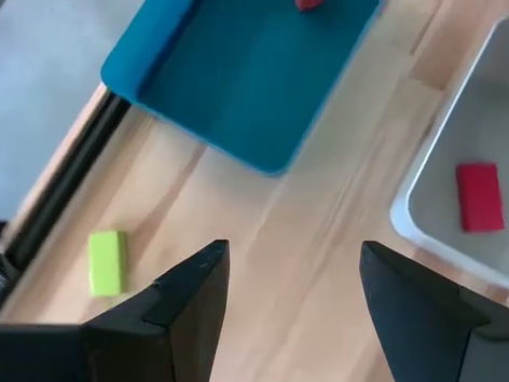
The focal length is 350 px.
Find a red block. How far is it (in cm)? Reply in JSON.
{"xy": [477, 174], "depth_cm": 31.0}
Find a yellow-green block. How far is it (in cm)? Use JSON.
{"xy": [108, 242], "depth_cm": 32.7}
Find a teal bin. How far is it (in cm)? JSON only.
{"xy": [230, 65], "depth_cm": 36.0}
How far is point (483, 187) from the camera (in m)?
0.307
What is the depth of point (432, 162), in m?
0.327
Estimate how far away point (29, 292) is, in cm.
34.0
